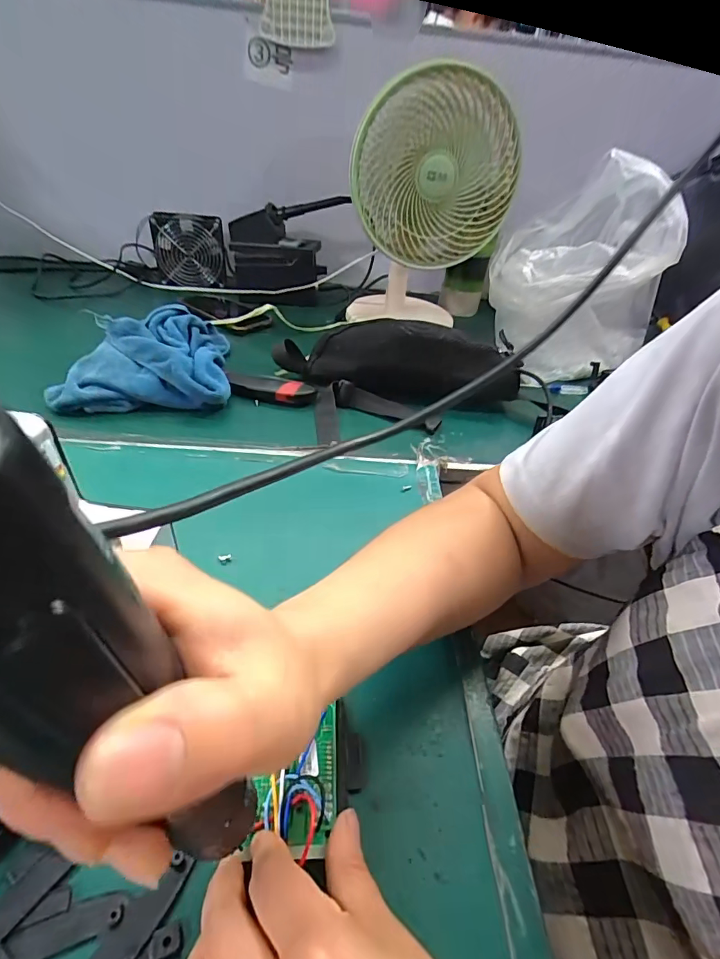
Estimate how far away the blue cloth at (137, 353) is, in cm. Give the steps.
Opposite edges: (44, 393), (230, 387)
Physical size ≈ 23.8 cm
Size in pixels = √((230 − 44)² + (393 − 387)²) = 186 px
Focal length ≈ 450 px
Distance from the camera = focal length × physical size ÷ size in pixels = 450 × 23.8 ÷ 186 = 57.6 cm
